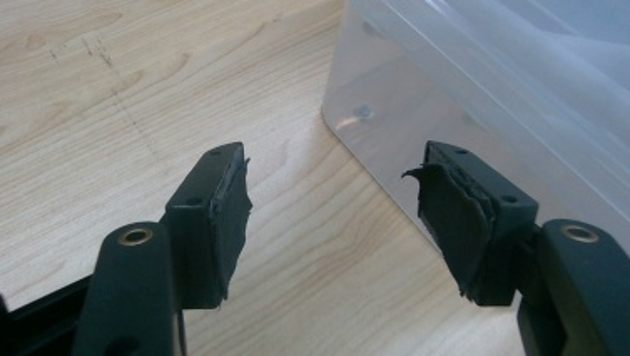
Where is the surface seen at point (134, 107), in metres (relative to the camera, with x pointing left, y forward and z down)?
(0.112, 0.221, -0.043)

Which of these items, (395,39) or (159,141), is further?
(159,141)

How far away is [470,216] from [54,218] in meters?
0.198

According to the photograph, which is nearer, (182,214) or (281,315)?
(182,214)

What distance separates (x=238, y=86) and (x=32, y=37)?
0.141m

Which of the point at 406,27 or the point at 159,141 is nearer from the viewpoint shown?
the point at 406,27

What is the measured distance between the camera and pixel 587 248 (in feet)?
0.220

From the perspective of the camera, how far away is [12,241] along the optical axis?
0.574 ft

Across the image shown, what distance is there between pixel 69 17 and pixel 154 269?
26.7 cm

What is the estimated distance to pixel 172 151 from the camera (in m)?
0.211

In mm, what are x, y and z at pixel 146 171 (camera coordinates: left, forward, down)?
(96, 202, -4)

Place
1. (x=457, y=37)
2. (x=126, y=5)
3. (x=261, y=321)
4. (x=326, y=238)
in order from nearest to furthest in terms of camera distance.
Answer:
1. (x=457, y=37)
2. (x=261, y=321)
3. (x=326, y=238)
4. (x=126, y=5)

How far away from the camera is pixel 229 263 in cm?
8.6

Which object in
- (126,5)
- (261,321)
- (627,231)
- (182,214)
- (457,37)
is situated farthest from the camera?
(126,5)

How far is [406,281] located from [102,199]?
0.169 m

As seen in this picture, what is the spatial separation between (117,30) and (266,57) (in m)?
0.105

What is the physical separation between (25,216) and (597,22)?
1.513ft

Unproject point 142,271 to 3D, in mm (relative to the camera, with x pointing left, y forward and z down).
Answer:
(30, 62, 16)

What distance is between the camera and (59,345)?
0.204ft

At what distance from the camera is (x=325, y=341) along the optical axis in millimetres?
174

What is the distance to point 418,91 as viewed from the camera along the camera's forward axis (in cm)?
15.8

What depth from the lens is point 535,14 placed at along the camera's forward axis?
1.064ft

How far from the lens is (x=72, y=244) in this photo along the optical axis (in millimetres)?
178
